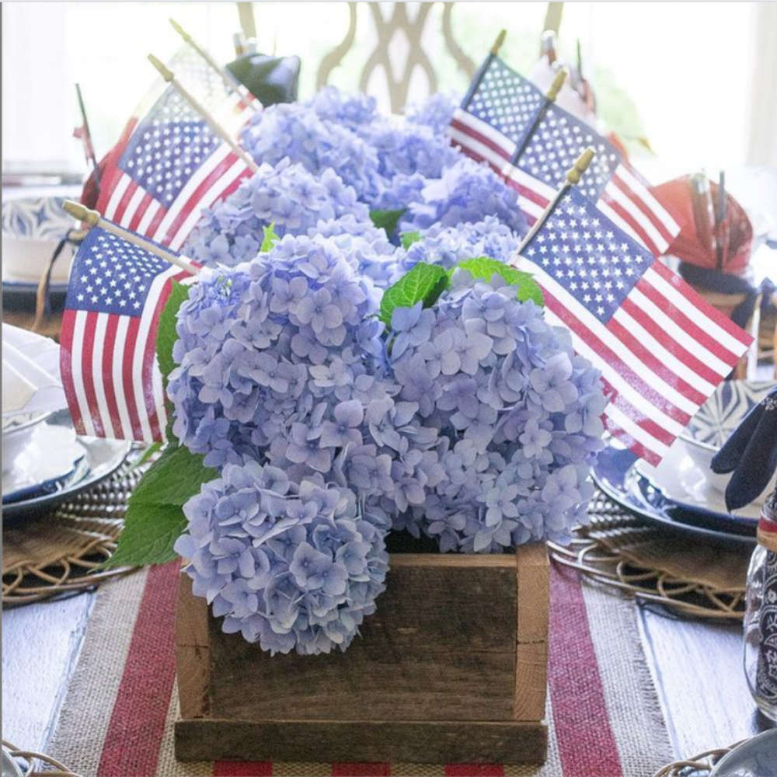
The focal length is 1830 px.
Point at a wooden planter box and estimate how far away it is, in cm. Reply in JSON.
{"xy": [387, 676], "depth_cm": 94.5}
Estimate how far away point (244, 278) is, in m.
0.939
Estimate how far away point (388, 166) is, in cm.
142.9
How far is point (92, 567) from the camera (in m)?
1.125
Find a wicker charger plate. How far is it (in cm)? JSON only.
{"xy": [656, 563], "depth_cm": 112.4}
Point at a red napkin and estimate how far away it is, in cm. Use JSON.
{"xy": [689, 235], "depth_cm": 144.5}
